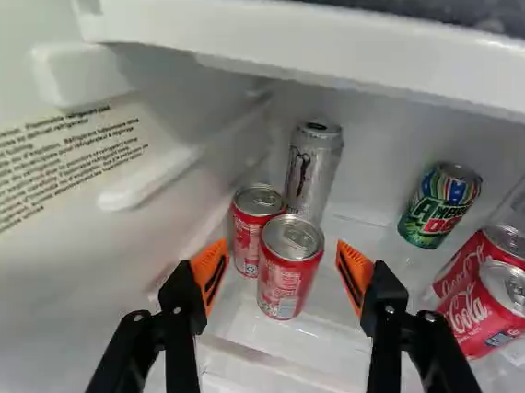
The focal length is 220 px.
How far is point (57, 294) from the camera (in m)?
0.095
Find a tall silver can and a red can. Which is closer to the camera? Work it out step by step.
Tall silver can: at (317, 142), depth ≈ 25.1 cm
Red can: at (293, 243), depth ≈ 18.7 cm
Depths: 18.7 < 25.1
Answer: red can
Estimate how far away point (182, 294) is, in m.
0.117
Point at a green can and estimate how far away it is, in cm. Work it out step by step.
Position in the image: (449, 190)
Opposite edges: (410, 241), (464, 167)
Size in the image = √((464 - 410)² + (241 - 167)²) = 92 px
Physical size ≈ 12.6 cm
Depth = focal length × physical size / size in the image = 220 × 12.6 / 92 = 30.1 cm
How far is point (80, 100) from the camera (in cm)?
8.4
